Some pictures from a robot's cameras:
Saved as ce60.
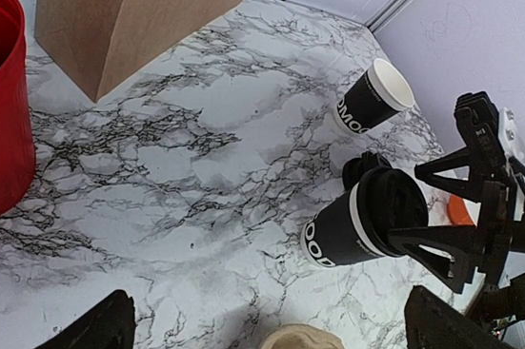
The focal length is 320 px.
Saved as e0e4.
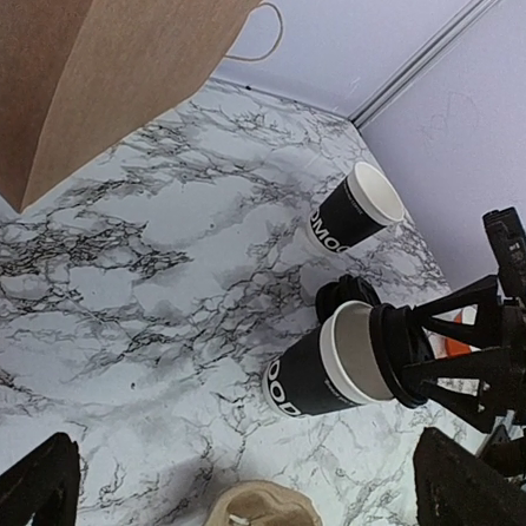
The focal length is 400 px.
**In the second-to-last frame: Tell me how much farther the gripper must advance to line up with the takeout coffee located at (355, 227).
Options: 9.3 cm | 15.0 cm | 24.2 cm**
15.0 cm

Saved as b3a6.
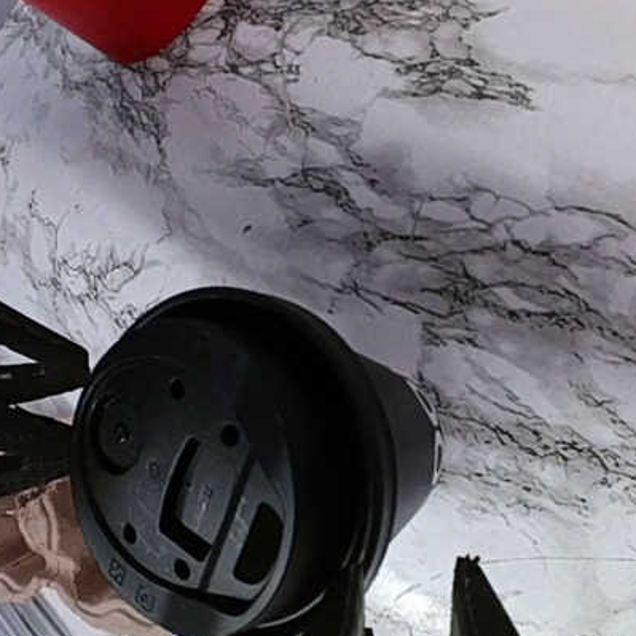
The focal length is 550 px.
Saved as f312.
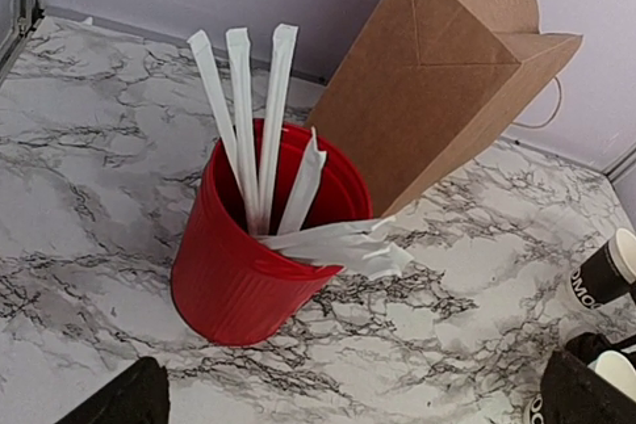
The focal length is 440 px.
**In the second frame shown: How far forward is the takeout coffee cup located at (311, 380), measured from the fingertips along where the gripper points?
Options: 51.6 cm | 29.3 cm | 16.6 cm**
16.6 cm

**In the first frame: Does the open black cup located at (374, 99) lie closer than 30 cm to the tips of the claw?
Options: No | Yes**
No

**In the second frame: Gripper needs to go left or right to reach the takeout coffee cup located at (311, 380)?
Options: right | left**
right

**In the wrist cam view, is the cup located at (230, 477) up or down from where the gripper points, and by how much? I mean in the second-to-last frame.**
up: 1.3 cm

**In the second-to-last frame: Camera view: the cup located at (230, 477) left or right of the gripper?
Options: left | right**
left

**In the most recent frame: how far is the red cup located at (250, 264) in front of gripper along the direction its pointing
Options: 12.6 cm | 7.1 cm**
12.6 cm

